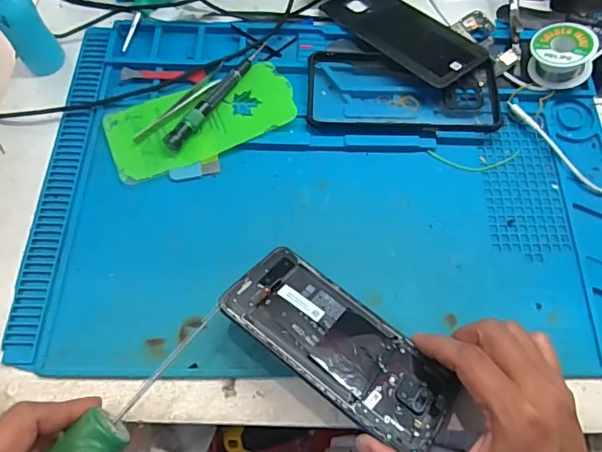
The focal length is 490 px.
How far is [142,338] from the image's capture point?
1.187 ft

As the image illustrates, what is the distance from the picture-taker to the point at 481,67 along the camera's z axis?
43.9cm

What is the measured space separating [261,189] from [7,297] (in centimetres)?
20.6

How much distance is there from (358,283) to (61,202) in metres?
0.249

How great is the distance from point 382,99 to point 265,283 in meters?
0.202

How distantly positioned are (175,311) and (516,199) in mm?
289

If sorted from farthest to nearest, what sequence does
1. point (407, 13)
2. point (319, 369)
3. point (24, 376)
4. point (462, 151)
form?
point (407, 13) → point (462, 151) → point (24, 376) → point (319, 369)

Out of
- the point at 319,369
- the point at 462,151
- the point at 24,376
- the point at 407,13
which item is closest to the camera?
the point at 319,369

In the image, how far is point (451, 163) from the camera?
0.412 meters

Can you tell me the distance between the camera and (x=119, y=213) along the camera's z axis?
0.400 m

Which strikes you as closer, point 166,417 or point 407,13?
point 166,417

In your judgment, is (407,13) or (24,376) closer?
(24,376)

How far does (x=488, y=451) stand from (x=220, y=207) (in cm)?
25.8

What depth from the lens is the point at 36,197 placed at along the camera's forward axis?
1.334 feet

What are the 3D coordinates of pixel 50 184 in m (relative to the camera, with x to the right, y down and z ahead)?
(-0.204, -0.035, 0.410)

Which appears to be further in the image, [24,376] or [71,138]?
[71,138]

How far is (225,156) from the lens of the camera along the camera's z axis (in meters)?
0.416

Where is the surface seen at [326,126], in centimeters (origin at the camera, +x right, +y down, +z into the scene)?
(2.3, -8.7, 41.9)

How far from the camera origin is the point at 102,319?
0.366m

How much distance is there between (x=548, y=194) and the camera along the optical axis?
1.314ft

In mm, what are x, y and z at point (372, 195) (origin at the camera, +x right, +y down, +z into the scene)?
(60, -26, 403)

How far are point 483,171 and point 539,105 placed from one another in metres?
0.087

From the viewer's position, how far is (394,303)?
367 millimetres
